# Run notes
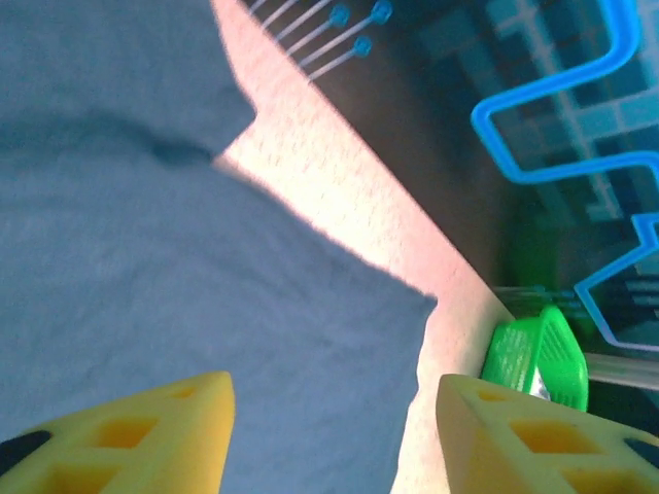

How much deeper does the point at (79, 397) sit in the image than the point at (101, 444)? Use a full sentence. The front-to-back separation from the point at (101, 444) back to the point at (79, 397) is 227 mm.
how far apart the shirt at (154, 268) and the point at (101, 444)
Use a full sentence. The distance separating the shirt at (154, 268) and the point at (101, 444) is roughly 290 mm.
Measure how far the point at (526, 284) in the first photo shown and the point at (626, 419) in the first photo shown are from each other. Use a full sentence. Going straight from the point at (526, 284) in the first photo shown to the point at (626, 419) in the first photo shown covers 346 mm.
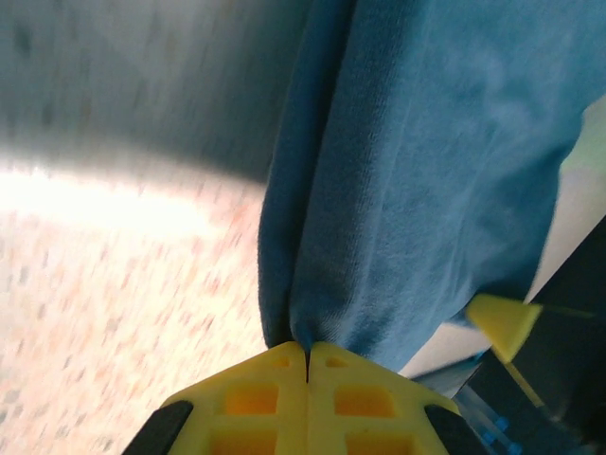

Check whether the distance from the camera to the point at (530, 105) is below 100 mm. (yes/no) no
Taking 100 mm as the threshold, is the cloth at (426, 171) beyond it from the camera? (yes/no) yes
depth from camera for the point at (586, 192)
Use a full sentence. In camera coordinates, the point at (586, 192) has a depth of 425 mm.
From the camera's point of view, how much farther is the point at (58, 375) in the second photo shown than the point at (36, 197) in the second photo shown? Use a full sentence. Depth-wise, the point at (58, 375) in the second photo shown exceeds the point at (36, 197) in the second photo shown by 37 mm.
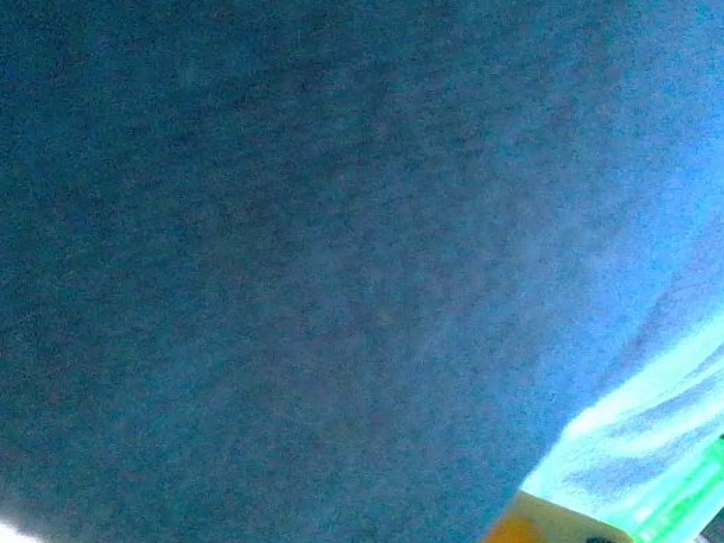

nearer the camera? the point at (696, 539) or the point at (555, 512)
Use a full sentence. When the point at (696, 539) and the point at (555, 512) are compared by distance to the camera, the closer is the point at (555, 512).
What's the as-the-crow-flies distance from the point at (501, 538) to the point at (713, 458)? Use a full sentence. The estimated distance from the point at (713, 458) to the point at (501, 538) is 496 mm.
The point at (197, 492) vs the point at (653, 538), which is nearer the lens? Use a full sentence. Comparing the point at (197, 492) with the point at (653, 538), the nearer to the camera is the point at (197, 492).
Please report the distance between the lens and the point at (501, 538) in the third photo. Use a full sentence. The distance between the camera and the point at (501, 538) in the third photo comes out to 70 mm.
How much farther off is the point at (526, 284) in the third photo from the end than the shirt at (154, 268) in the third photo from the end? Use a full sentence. The camera's distance to the point at (526, 284) in the third photo from the end is greater than its distance to the shirt at (154, 268) in the third photo from the end by 339 mm.
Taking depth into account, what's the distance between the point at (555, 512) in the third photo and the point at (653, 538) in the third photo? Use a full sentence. The point at (555, 512) in the third photo and the point at (653, 538) in the third photo are 448 mm apart.
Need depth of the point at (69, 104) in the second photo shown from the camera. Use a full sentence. The scene depth at the point at (69, 104) in the second photo shown is 86 mm.
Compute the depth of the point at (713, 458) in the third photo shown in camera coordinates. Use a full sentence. The scene depth at the point at (713, 458) in the third photo shown is 464 mm.
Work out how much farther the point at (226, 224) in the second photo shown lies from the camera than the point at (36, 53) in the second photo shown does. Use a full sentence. The point at (226, 224) in the second photo shown is farther from the camera than the point at (36, 53) in the second photo shown by 58 mm.
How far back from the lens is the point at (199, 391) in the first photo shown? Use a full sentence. The depth of the point at (199, 391) in the first photo shown is 78 mm.
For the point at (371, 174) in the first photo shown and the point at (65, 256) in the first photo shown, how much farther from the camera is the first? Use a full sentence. The depth offset of the point at (371, 174) in the first photo shown relative to the point at (65, 256) in the first photo shown is 235 mm.
